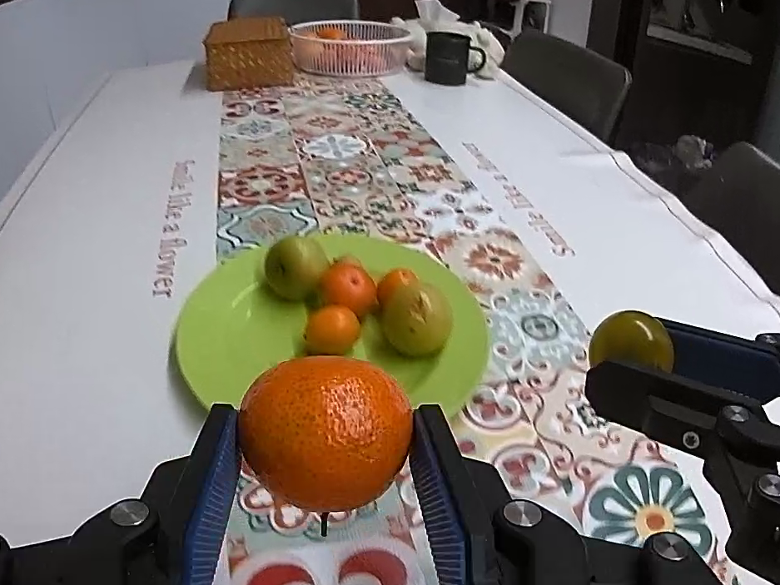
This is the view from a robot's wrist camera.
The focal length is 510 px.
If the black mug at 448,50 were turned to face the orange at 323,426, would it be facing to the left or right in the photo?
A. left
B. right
A. left
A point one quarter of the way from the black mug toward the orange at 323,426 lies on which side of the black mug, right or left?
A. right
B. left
B. left
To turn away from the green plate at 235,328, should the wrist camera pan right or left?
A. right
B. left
A. right
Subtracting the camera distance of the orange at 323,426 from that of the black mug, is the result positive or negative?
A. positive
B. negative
A. positive
